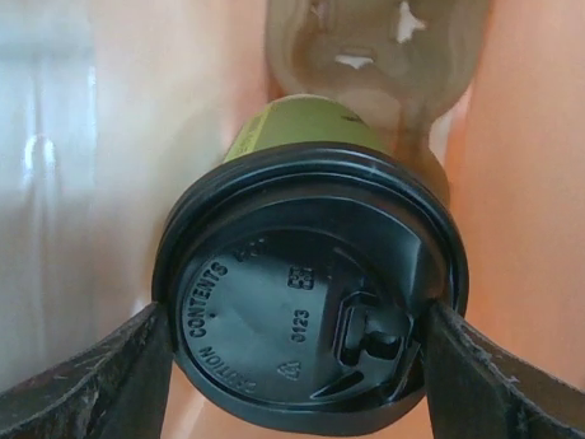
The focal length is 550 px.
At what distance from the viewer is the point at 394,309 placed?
0.137 meters

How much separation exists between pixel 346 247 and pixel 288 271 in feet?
0.052

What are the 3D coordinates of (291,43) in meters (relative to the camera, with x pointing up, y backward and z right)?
(0.078, -0.249, 0.000)

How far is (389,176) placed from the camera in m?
0.133

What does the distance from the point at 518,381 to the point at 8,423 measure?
77mm

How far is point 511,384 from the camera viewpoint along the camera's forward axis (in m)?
0.088

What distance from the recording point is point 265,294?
0.139 meters

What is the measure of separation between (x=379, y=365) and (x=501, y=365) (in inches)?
1.98

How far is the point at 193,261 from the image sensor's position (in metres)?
0.136

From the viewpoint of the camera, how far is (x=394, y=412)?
0.148 meters

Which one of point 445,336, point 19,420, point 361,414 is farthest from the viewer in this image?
point 361,414

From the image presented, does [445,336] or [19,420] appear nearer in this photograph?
[19,420]

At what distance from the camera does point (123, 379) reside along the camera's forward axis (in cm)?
10.2

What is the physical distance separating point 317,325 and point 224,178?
4.4 cm

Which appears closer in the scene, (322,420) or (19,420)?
(19,420)

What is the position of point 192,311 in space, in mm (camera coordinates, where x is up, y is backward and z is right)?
(-24, -142, -25)

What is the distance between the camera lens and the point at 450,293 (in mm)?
143

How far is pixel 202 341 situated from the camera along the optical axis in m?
0.145

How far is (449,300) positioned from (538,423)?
7.1 cm

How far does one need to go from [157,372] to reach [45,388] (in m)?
0.035

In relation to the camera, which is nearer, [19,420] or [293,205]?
[19,420]

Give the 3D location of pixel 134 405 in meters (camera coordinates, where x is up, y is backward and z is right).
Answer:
(-0.036, -0.105, -0.030)

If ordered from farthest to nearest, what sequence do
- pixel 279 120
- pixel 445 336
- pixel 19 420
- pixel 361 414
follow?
pixel 279 120
pixel 361 414
pixel 445 336
pixel 19 420
